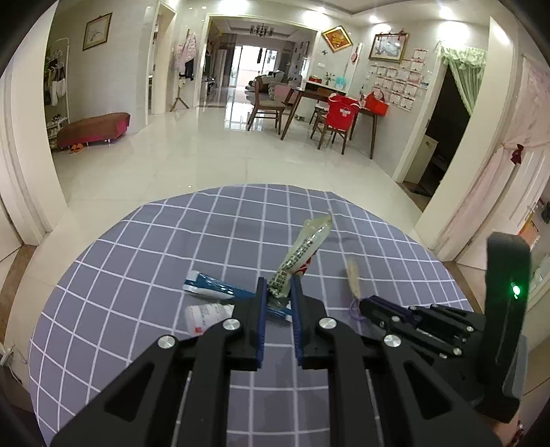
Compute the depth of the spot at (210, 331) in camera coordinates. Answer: Its depth is about 0.07m.
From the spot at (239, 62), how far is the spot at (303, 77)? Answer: ~1.58m
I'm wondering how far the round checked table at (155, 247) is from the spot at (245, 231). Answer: I get 0.11m.
